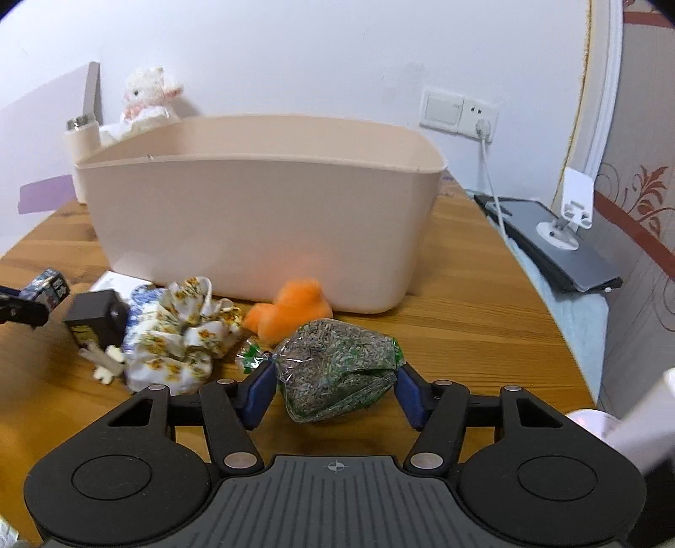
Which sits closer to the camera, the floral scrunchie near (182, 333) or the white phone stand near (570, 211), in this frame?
The closer one is the floral scrunchie.

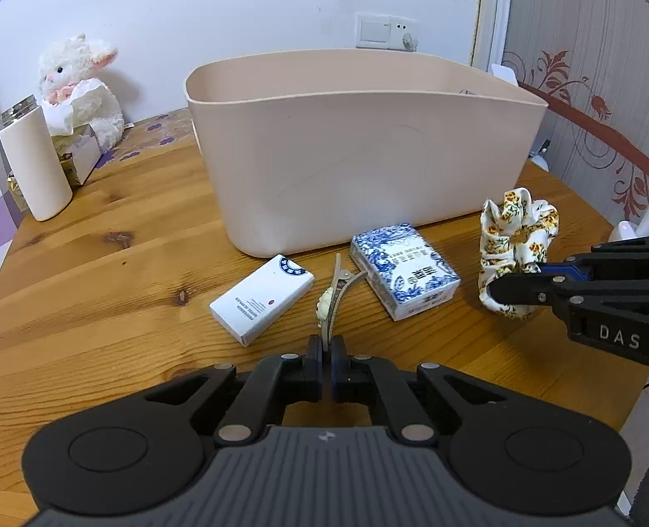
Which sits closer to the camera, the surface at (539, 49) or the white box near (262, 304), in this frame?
The closer one is the white box near (262, 304).

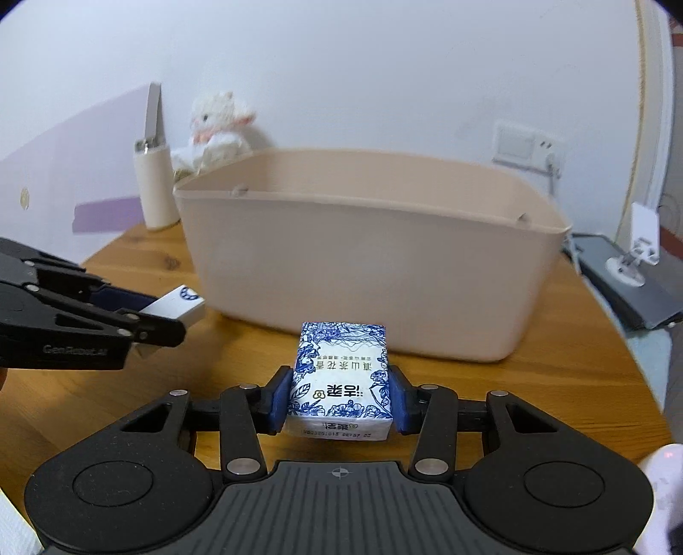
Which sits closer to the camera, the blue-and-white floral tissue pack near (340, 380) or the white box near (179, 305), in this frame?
The closer one is the blue-and-white floral tissue pack.

